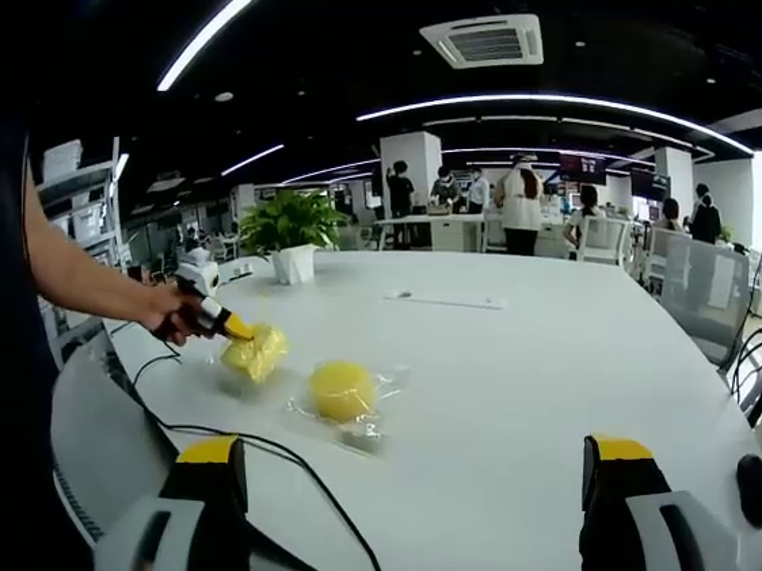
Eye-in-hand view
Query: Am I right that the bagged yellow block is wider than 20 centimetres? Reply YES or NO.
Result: NO
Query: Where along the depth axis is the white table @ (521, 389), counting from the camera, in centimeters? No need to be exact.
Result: 35
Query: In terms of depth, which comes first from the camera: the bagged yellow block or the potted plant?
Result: bagged yellow block
